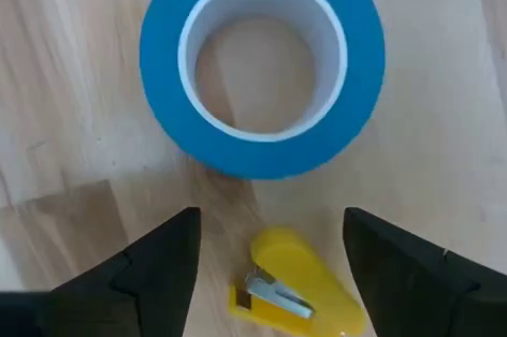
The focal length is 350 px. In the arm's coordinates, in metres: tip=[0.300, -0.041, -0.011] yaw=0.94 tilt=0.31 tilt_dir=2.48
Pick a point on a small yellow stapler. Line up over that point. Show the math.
Small yellow stapler: at (294, 291)
Going straight down, the gripper lands at: (275, 221)
Gap right in the image ~ 0.005 m
Gap up in the image ~ -0.019 m
Image right, in the arm's axes = (cos(yaw), sin(yaw)) = (cos(0.94), sin(0.94)) = (0.590, 0.808)
Image up, in the arm's axes = (-sin(yaw), cos(yaw)) = (-0.808, 0.590)
Move = gap right * image right + gap up * image up = 0.005 * (0.590, 0.808) + (-0.019) * (-0.808, 0.590) = (0.018, -0.007) m
Goal = tip + move = (0.300, -0.041) + (0.018, -0.007) = (0.318, -0.048) m
Distance to move = sqrt(0.018**2 + (-0.007)**2) = 0.019 m
Already lined up (within 0.02 m)? 0.019 < 0.02, so yes
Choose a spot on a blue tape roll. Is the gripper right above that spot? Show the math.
Blue tape roll: at (262, 67)
Going straight down, the gripper lands at: (275, 221)
Gap right in the image ~ -0.004 m
Gap up in the image ~ 0.049 m
Image right, in the arm's axes = (cos(yaw), sin(yaw)) = (cos(0.94), sin(0.94)) = (0.590, 0.808)
Image up, in the arm's axes = (-sin(yaw), cos(yaw)) = (-0.808, 0.590)
Move = gap right * image right + gap up * image up = -0.004 * (0.590, 0.808) + 0.049 * (-0.808, 0.590) = (-0.042, 0.026) m
Goal = tip + move = (0.300, -0.041) + (-0.042, 0.026) = (0.258, -0.015) m
Distance to move = sqrt((-0.042)**2 + 0.026**2) = 0.049 m
Lined up (within 0.02 m)? 0.049 >= 0.02, so no
